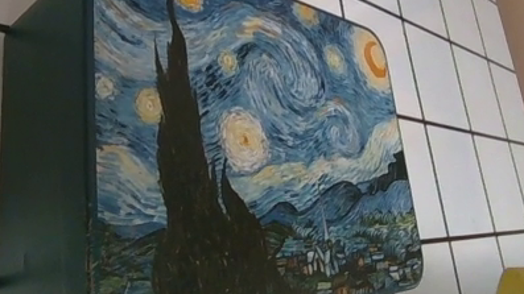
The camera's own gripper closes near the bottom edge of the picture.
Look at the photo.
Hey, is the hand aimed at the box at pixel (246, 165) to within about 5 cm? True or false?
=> True.
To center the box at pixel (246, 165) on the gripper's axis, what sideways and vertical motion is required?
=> 0.4 cm right; 2.8 cm down.
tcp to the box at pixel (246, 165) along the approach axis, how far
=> 8.4 cm.
